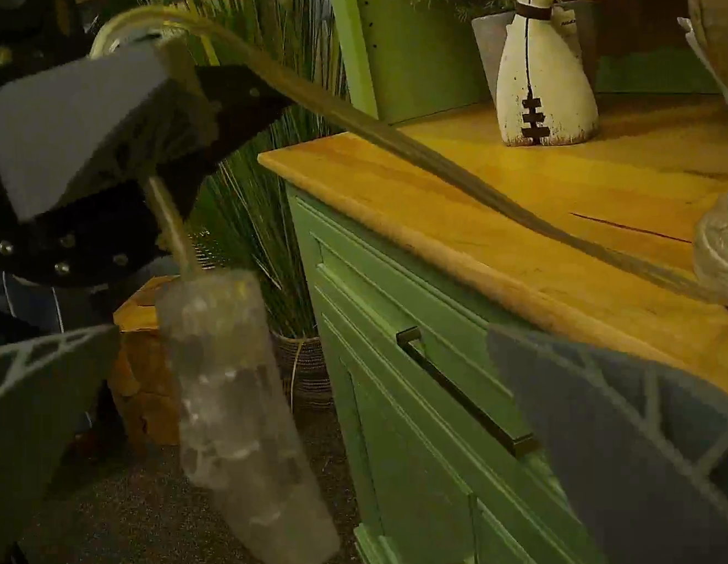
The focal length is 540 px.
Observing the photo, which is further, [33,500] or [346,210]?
[346,210]

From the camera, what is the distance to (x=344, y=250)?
591 millimetres

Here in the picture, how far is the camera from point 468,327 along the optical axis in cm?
37.0

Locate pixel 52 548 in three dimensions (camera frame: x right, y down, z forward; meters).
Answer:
(-0.706, 0.642, 1.176)

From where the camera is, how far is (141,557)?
1129mm

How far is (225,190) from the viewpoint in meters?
1.218

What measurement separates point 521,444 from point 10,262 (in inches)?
11.40

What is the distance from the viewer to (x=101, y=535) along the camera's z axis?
47.33 inches

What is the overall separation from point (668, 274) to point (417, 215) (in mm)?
175

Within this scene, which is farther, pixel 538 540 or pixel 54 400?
pixel 538 540

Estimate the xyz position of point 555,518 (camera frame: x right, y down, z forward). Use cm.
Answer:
(11.7, 14.5, 33.9)

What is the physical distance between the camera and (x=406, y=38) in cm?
72.9

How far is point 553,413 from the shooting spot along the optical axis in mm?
96

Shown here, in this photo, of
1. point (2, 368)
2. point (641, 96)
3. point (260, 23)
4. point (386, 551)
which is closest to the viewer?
point (2, 368)

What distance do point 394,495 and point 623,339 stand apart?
583mm

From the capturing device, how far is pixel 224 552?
44.31 inches

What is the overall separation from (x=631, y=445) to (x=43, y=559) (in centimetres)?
144.5

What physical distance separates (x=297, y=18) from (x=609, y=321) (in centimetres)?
105.7

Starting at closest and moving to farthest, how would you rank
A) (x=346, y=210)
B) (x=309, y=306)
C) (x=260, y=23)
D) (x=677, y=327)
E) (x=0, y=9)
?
1. (x=0, y=9)
2. (x=677, y=327)
3. (x=346, y=210)
4. (x=260, y=23)
5. (x=309, y=306)

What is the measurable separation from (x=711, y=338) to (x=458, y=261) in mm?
136

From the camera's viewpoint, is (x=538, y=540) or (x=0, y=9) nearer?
(x=0, y=9)

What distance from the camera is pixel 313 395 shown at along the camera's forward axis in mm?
1474

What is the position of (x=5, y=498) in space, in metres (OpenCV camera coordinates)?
(-0.050, 0.032, 0.070)
